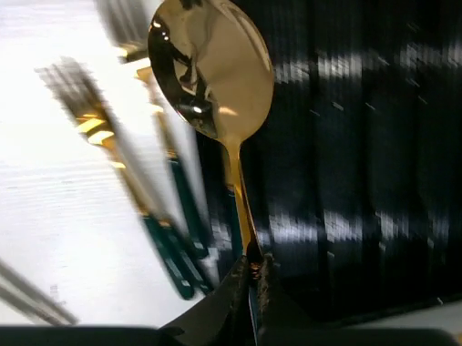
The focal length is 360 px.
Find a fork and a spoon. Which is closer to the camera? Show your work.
Fork: at (65, 77), depth: about 22.9 cm
Spoon: at (209, 54), depth: about 12.4 cm
Compare the depths: 12.4 < 22.9
Answer: spoon
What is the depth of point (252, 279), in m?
0.123
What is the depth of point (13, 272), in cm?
26.4
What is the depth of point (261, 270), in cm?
12.6
